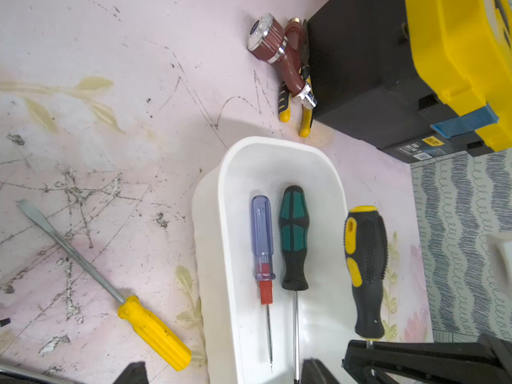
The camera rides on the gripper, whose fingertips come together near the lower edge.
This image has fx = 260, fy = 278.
- Work out how the tool tip must move in its own frame to touch the white storage box located at x=264, y=165. A rough figure will do.
- 0.04 m to the right, 0.02 m up, 0.20 m forward
- I need to line up with the yellow-handled screwdriver located at x=149, y=326. How far sideways? A rough figure will do.
- 0.06 m to the left
